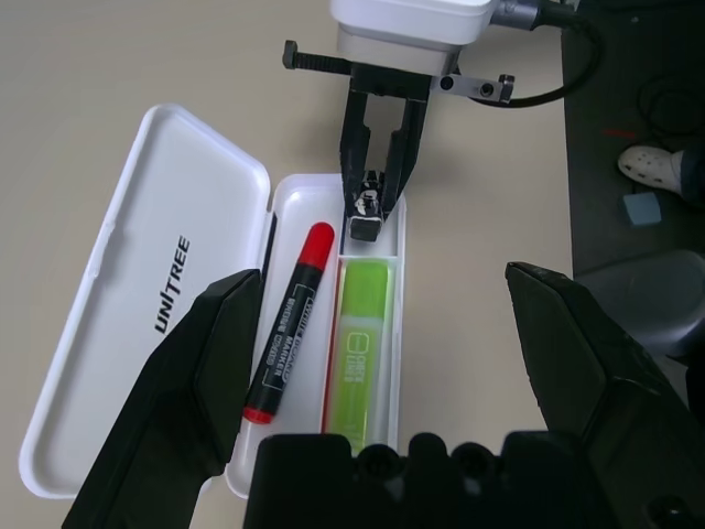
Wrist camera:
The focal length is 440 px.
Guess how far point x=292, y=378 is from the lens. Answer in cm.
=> 24.4 centimeters
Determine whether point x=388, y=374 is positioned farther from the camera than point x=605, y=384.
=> Yes
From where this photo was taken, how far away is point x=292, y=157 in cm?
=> 32.0 centimeters
